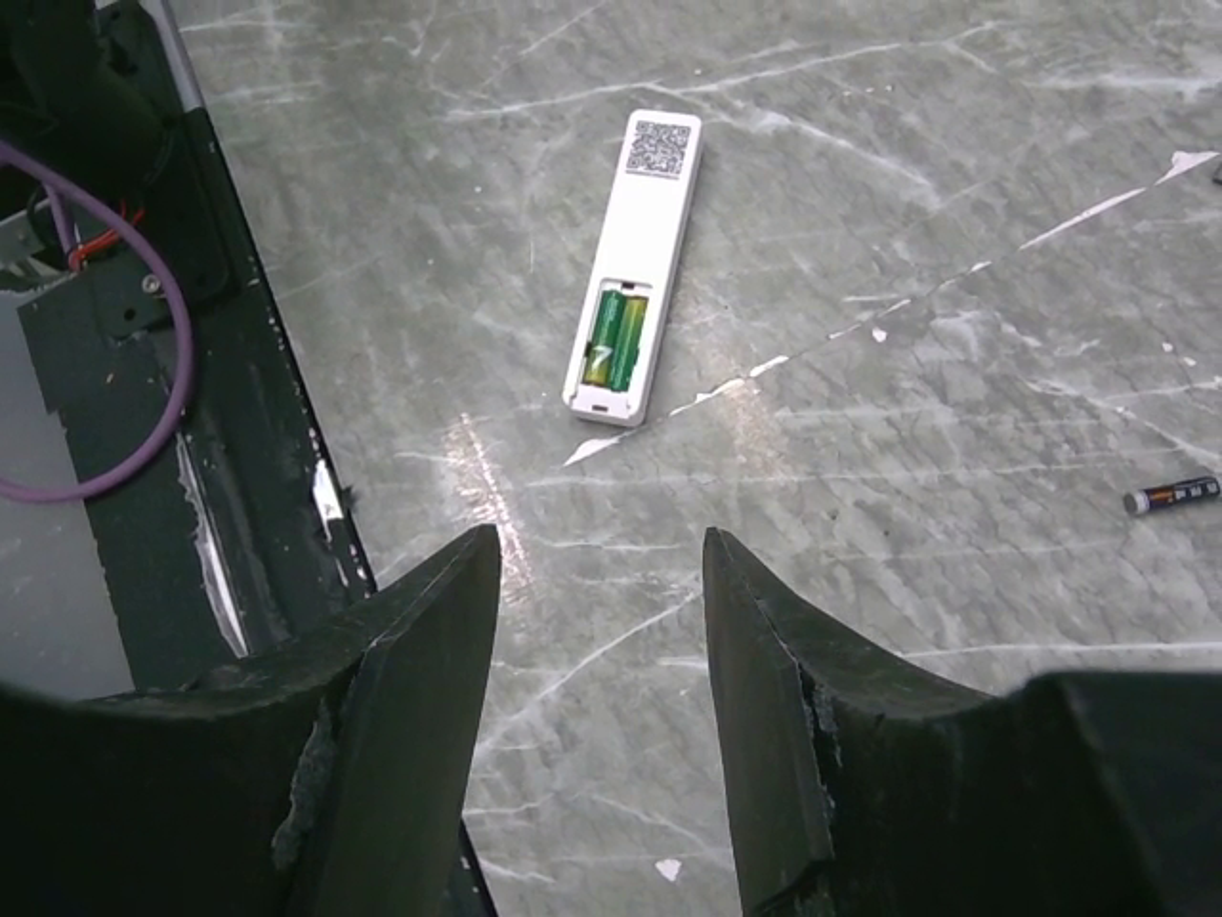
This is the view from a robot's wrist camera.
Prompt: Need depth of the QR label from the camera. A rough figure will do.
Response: 347 millimeters

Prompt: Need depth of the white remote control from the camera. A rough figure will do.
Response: 331 millimeters

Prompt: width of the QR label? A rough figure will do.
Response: 25 millimeters

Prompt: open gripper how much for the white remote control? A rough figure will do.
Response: 36 millimeters

